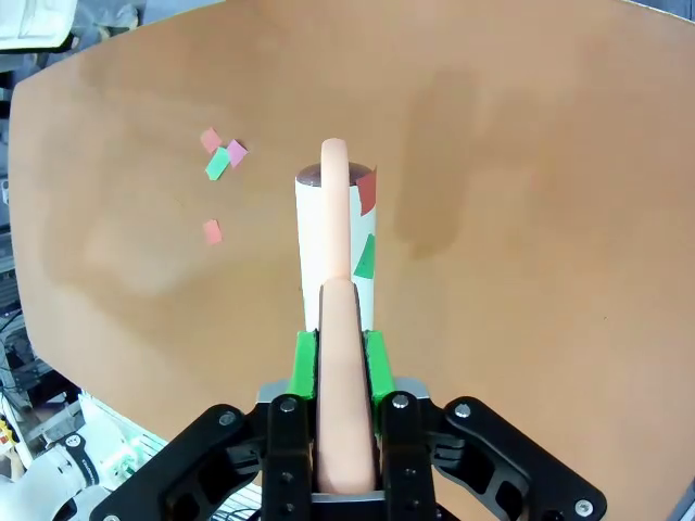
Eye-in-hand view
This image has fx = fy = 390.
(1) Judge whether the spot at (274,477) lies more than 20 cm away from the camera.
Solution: No
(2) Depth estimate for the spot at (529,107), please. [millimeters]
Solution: 276 mm
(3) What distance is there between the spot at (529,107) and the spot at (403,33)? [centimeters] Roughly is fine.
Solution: 13 cm
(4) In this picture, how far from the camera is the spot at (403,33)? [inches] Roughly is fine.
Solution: 12 in
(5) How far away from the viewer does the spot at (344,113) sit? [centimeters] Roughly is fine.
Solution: 34 cm
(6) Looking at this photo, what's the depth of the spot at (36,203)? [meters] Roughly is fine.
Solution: 0.58 m
